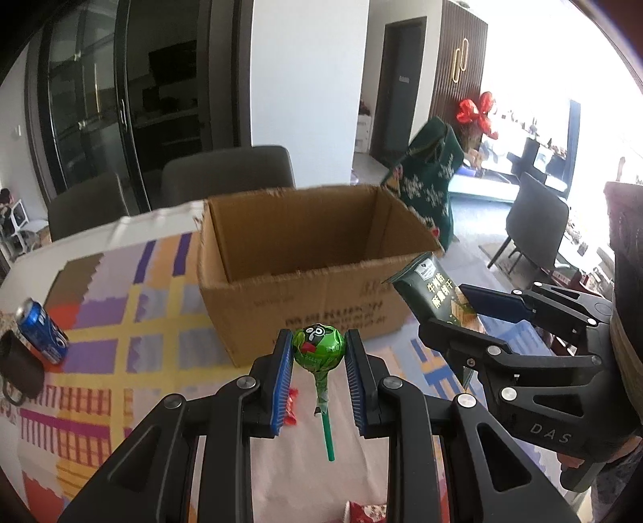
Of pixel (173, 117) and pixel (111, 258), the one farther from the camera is pixel (173, 117).
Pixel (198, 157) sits 22.3 inches from the camera.
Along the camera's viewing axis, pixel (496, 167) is 98.5 inches out.
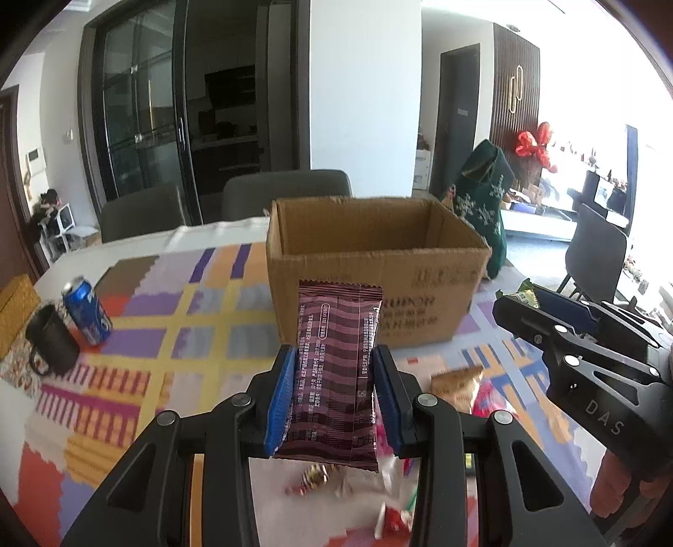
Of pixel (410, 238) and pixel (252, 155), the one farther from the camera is pixel (252, 155).
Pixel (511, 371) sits 11.2 inches from the camera.
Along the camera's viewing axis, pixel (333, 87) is 41.0 inches out.
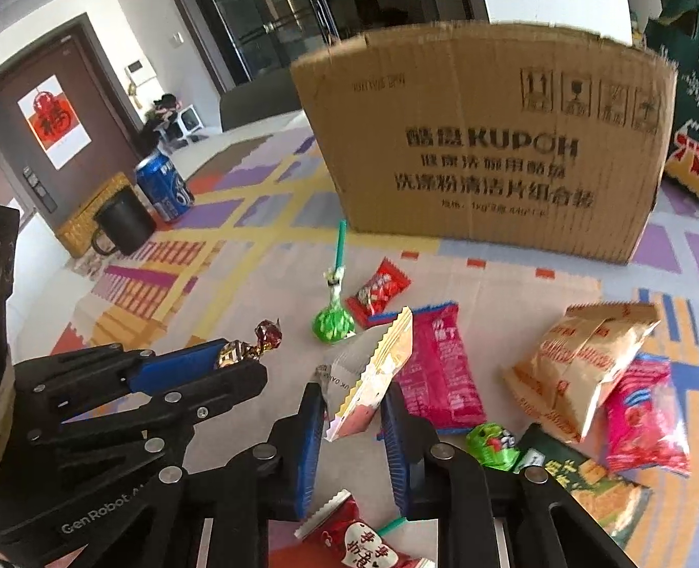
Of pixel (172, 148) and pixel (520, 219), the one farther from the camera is pixel (172, 148).
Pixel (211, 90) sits 63.6 inches from the camera.
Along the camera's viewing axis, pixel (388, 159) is 7.8 inches out.
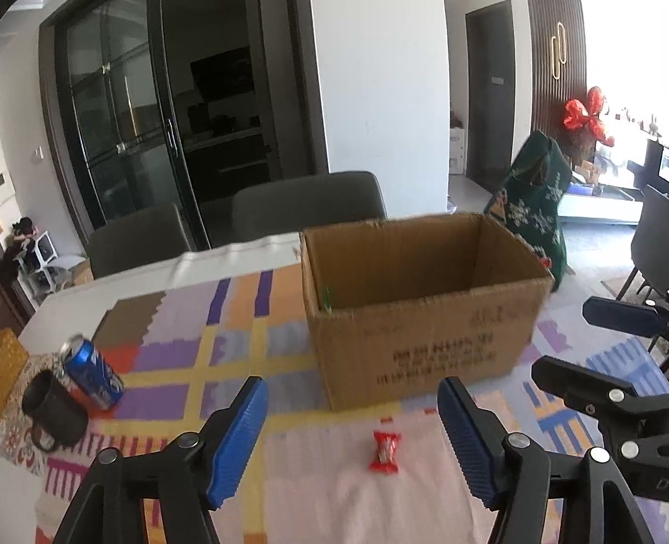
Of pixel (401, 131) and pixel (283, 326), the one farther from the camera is pixel (401, 131).
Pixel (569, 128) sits 70.3 inches from the camera.
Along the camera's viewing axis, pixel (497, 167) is 117.9 inches out.
